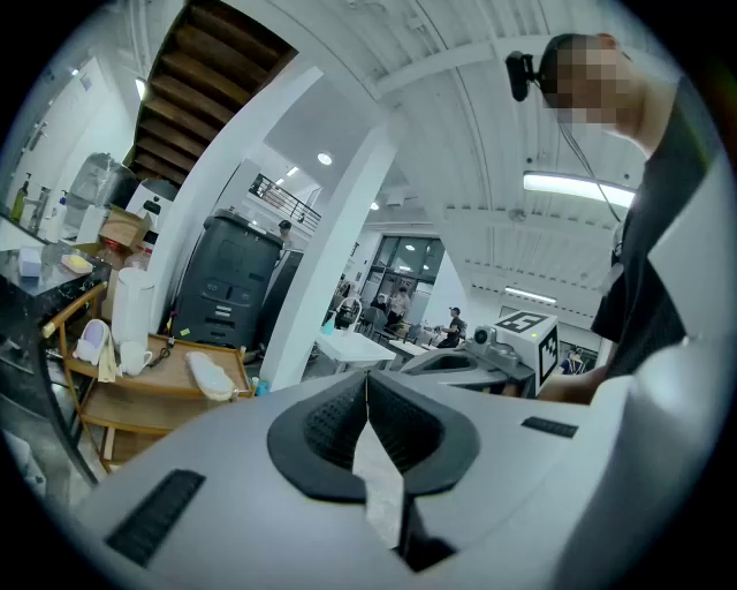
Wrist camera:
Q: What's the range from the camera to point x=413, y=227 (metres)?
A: Approx. 6.385 metres
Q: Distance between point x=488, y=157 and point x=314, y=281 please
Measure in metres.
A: Approx. 2.106 metres
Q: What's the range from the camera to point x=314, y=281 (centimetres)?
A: Approx. 106.1 centimetres
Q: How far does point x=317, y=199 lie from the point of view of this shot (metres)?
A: Approx. 5.879 metres
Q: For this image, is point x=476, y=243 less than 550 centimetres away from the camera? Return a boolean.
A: True
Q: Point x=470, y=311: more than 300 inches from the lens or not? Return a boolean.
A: False
